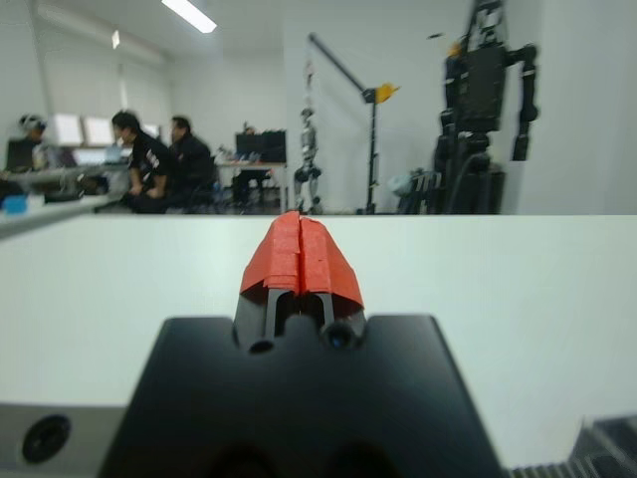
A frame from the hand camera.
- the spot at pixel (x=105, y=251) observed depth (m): 0.46
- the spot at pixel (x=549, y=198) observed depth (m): 1.69
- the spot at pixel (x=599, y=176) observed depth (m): 1.57
